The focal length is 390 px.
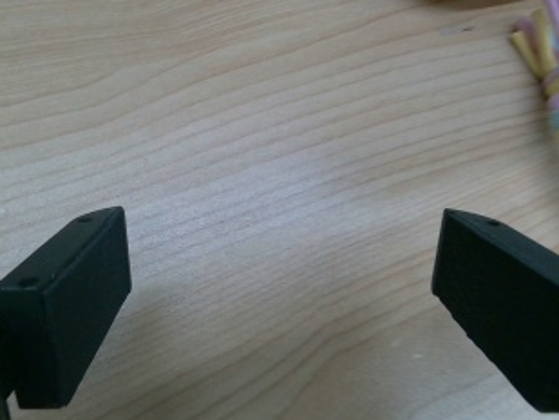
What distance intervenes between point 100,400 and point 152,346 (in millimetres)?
18

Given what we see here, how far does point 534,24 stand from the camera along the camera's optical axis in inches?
6.99

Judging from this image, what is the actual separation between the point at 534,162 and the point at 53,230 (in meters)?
0.170

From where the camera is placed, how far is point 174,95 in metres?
0.141

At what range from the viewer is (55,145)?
0.125 meters

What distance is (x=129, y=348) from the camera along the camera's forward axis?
103 mm

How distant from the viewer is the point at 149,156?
0.423 ft

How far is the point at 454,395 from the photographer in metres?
0.113

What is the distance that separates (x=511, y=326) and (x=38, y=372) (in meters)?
0.084

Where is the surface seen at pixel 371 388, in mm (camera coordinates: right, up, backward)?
(25, -49, -110)

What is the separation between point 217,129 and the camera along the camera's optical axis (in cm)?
13.8

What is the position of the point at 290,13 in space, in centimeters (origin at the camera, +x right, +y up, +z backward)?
(0.4, 8.5, -16.9)

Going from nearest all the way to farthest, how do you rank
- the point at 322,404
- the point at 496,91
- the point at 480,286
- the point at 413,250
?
1. the point at 480,286
2. the point at 322,404
3. the point at 413,250
4. the point at 496,91

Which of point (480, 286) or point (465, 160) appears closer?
point (480, 286)

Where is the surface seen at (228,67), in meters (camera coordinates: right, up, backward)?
(-0.020, 0.055, -0.151)

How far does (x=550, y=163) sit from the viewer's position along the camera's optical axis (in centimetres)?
15.6

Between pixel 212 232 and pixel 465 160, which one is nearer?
pixel 212 232

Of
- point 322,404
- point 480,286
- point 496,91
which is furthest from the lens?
point 496,91

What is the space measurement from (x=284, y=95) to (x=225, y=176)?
4.3 centimetres

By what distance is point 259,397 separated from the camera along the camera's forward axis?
10.4 cm

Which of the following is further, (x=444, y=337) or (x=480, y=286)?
(x=444, y=337)

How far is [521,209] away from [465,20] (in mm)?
95
